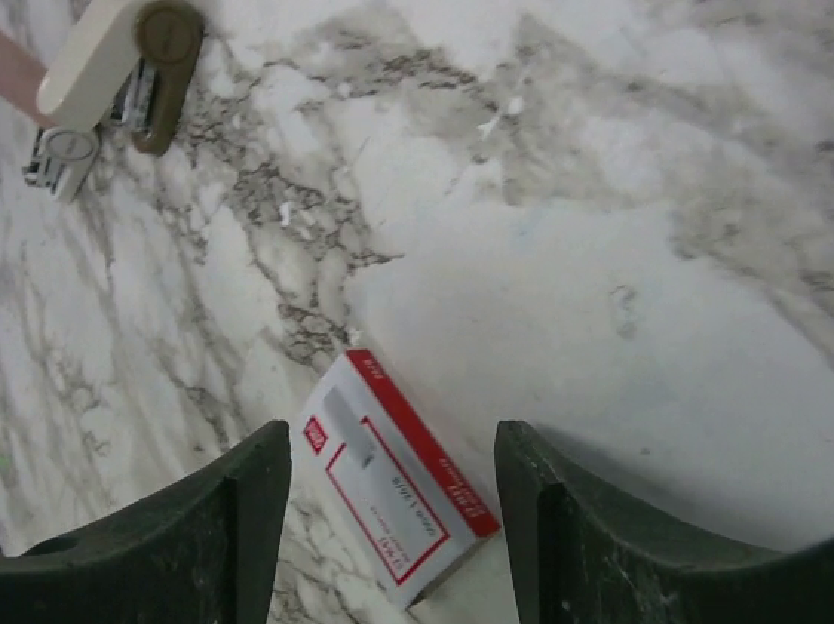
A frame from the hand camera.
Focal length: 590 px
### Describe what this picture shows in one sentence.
A small red and white box of staples or similar supplies lies between two dark gripper fingers, with what look like staplers in white and olive tones at the upper left.

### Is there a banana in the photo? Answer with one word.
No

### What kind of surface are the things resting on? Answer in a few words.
A white and gray marble-patterned surface

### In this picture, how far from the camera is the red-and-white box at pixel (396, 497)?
Roughly 16.5 centimeters

